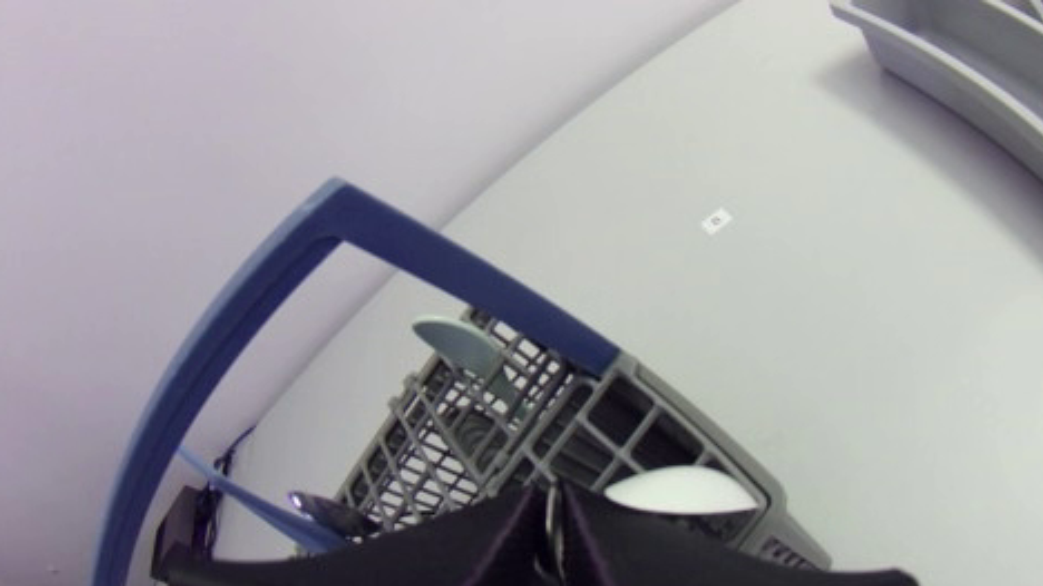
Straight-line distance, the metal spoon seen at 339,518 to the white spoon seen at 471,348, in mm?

About 75 mm

